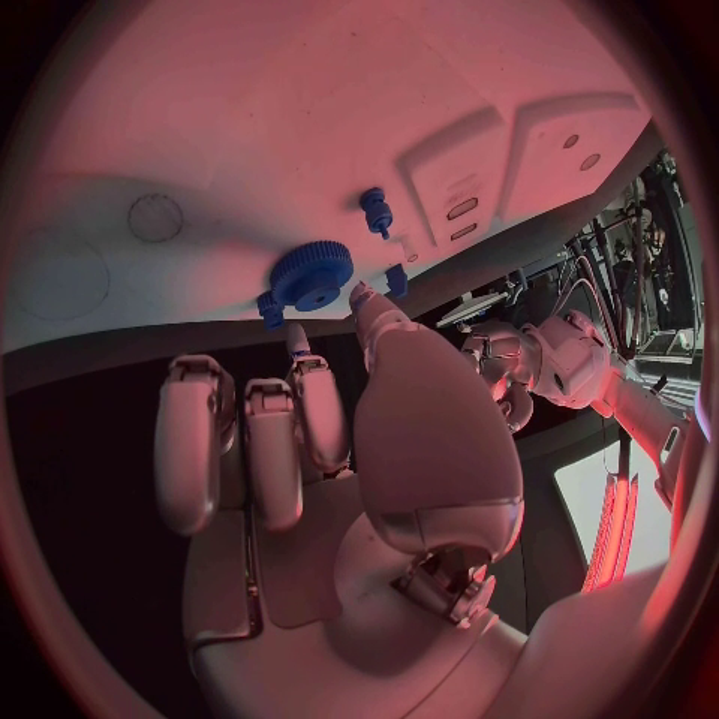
Q: Give a pixel on a small blue peg, and its distance along the optical axis in mm.
A: (375,210), 94 millimetres
Q: Are the camera and pixel (403,186) separated by more than 39 millimetres? True or false?
A: True
Q: Camera-wise, pixel (253,298) or pixel (270,207), which is closer?
A: Pixel (270,207)
